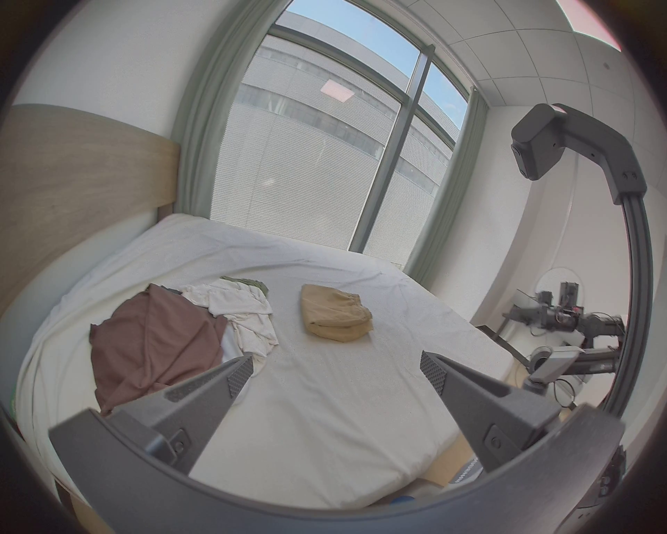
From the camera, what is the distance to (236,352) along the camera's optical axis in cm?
34.3

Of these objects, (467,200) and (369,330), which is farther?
(467,200)

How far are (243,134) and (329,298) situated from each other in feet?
4.401

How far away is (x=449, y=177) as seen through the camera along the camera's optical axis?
165.7 centimetres

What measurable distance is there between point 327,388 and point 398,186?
1778mm

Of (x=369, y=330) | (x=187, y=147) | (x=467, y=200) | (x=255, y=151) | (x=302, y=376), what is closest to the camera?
(x=302, y=376)

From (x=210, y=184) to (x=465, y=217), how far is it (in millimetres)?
2555

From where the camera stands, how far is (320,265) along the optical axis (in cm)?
107.0

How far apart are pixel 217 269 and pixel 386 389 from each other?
696 millimetres

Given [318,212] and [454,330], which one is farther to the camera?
[318,212]

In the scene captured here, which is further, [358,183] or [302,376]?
[358,183]

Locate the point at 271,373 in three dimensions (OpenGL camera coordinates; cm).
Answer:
(-14.0, -24.0, -35.8)

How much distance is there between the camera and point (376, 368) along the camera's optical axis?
473 millimetres

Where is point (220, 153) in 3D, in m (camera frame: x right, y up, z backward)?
(-0.840, 0.846, -1.057)

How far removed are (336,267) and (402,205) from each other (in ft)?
3.717

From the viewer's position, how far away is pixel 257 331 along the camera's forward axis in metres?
0.414

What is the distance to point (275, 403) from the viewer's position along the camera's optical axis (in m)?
0.294

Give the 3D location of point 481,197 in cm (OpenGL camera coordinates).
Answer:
(172.7, 81.8, -165.0)

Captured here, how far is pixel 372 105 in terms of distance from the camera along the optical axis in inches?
49.93

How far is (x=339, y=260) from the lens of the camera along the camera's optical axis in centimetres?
126.7

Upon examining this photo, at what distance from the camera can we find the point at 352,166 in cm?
148.5

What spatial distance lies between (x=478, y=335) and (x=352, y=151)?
169.6 centimetres

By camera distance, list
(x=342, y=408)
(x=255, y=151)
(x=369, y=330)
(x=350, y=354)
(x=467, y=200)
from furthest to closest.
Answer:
(x=467, y=200), (x=255, y=151), (x=369, y=330), (x=350, y=354), (x=342, y=408)
